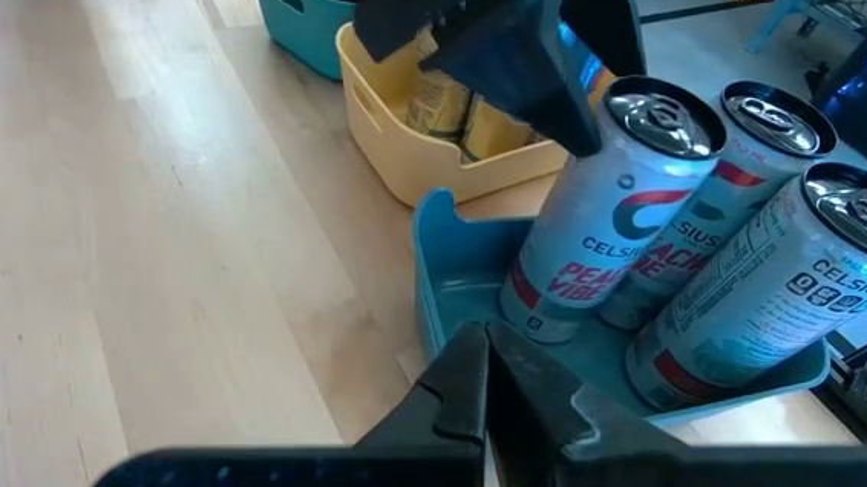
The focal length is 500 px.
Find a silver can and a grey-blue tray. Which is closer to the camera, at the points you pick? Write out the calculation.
Silver can: at (831, 250), depth ≈ 19.0 cm
Grey-blue tray: at (466, 250), depth ≈ 31.0 cm
Depths: 19.0 < 31.0
Answer: silver can
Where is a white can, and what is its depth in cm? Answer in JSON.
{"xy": [780, 130], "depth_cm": 22.4}
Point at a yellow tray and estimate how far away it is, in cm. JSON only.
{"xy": [415, 161], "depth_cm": 32.1}
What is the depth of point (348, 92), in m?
0.36
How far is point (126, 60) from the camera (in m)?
0.41
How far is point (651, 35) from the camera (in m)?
2.56
